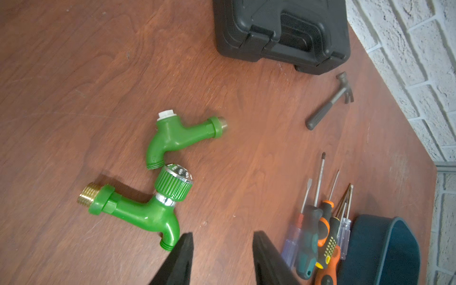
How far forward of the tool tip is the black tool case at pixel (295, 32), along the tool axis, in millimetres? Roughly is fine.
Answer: Close to 230 millimetres.
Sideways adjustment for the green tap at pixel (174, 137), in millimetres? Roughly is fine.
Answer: Estimate: 58 millimetres left.
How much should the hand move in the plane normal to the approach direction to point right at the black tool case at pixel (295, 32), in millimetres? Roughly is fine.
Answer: You'd move 108 millimetres right and 121 millimetres up.
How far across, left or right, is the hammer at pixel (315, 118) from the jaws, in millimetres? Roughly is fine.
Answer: From here, 177 millimetres right.
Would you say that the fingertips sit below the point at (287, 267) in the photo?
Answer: No.
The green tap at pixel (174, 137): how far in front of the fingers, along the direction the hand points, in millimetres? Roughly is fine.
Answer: I'd say 105 millimetres.
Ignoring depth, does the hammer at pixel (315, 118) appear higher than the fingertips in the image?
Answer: Yes.
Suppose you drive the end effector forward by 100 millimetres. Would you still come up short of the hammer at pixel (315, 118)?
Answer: Yes.
